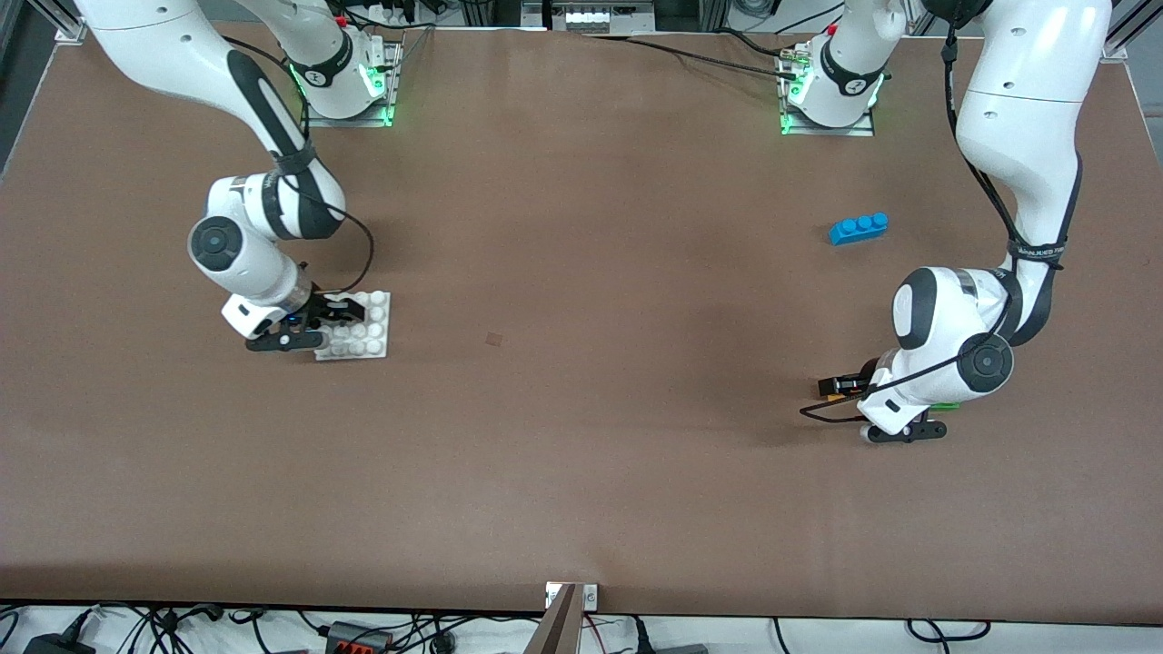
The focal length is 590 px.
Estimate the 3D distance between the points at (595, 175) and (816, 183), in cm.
45.4
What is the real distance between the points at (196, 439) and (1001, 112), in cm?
128.0
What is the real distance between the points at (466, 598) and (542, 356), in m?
0.427
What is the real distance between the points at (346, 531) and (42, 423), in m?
0.598
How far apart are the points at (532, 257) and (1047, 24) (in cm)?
82.1
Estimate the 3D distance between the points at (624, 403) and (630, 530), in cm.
21.6
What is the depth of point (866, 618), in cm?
95.9
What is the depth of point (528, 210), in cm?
120.6
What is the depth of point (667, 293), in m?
1.145
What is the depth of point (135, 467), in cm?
103.5
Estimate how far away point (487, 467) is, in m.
1.036
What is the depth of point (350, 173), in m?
1.228
